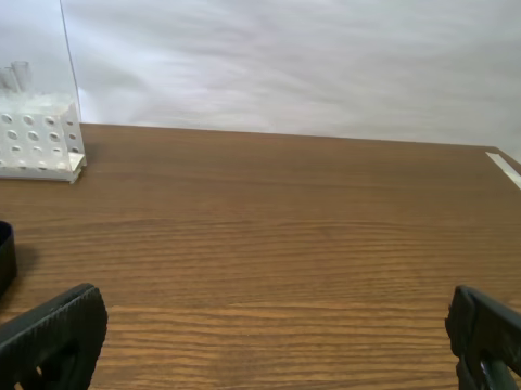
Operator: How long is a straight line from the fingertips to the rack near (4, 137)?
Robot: From the end effector fingertips to the rack near (4, 137) it is 431 mm.
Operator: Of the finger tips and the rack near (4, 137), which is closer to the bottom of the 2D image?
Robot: The finger tips are closer to the bottom edge than the rack near (4, 137).
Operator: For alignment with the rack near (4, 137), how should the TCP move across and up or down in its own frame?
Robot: Aligning the claw with the rack near (4, 137) in the gripper's own frame takes 306 mm to the left and 52 mm down.
